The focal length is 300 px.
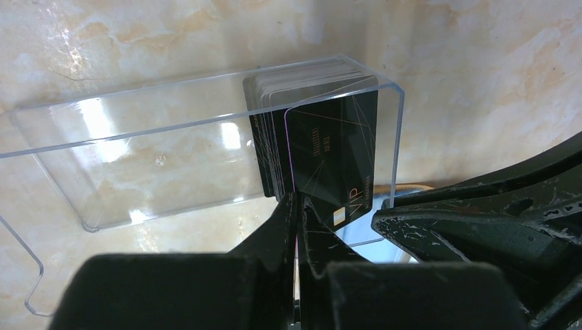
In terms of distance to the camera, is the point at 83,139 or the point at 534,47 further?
the point at 534,47

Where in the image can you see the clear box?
(137,158)

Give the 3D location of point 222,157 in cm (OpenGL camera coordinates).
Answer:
(-4.8, 0.5, -19.6)

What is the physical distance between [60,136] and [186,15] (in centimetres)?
10.2

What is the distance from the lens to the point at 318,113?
133 millimetres

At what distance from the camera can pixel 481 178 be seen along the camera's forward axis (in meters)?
0.136

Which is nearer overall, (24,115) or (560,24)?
(24,115)

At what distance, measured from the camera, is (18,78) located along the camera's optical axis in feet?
0.492

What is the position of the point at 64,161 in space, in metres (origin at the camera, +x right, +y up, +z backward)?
(-0.139, 0.002, -0.177)

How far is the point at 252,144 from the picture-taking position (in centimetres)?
19.5

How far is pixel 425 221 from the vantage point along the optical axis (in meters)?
0.141

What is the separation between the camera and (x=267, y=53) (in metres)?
0.168

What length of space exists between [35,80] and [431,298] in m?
0.201

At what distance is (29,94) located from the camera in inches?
6.10

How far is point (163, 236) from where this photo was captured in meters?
0.221

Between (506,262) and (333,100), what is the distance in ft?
0.328

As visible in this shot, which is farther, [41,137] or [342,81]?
[41,137]

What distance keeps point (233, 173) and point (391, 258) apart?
0.568ft
